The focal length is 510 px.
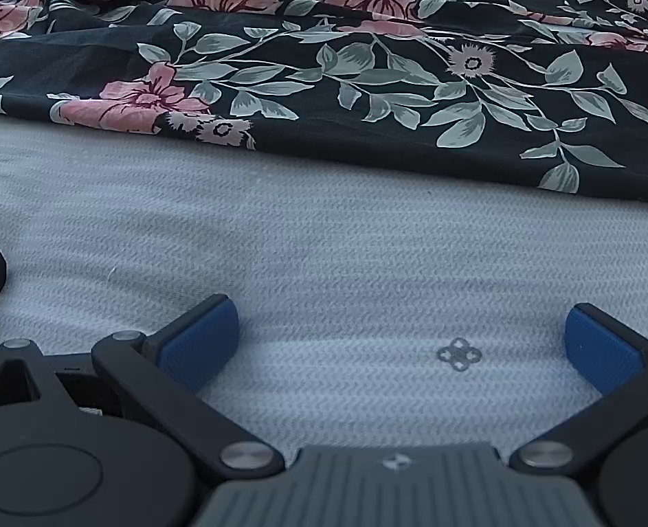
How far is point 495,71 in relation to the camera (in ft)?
0.861

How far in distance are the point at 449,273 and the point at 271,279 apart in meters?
0.058

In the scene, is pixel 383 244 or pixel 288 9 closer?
pixel 383 244

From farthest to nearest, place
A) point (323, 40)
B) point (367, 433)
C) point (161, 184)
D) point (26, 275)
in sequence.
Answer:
point (323, 40), point (161, 184), point (26, 275), point (367, 433)

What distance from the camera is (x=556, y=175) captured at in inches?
7.50

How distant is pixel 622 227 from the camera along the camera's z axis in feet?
0.594

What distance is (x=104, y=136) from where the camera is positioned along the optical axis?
218mm

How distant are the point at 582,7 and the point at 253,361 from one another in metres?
0.424

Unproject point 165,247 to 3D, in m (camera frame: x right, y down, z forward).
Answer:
(-0.056, -0.005, 0.176)

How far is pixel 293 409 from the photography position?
0.136 m

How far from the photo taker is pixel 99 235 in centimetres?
17.8

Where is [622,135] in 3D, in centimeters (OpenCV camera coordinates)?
(15.1, -6.2, 22.5)

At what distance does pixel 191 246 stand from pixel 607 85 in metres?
0.242

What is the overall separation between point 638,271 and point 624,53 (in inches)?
7.25

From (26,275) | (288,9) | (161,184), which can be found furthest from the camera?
(288,9)

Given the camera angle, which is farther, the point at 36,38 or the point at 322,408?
the point at 36,38

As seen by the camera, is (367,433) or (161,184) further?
(161,184)

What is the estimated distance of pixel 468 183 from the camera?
200 mm

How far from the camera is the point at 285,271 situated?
0.170 metres

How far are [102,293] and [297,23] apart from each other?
229 millimetres

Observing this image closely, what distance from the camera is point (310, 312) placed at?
6.25 inches

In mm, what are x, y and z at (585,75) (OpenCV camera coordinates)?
(149, -107, 255)
